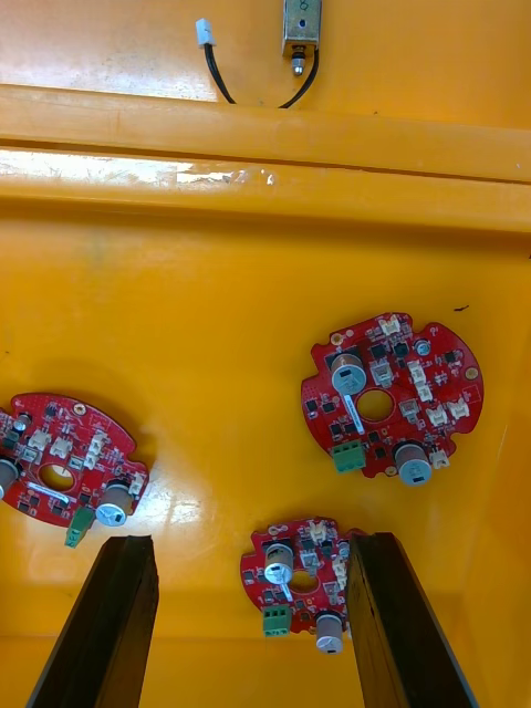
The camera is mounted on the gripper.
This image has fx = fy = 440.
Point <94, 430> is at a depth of 223 millimeters.
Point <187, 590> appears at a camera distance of 272 millimeters.
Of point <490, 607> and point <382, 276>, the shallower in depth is point <382, 276>.
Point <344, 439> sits 237 millimeters from the camera.
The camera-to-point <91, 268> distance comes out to 209 millimeters.
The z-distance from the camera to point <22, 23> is 180 millimeters.
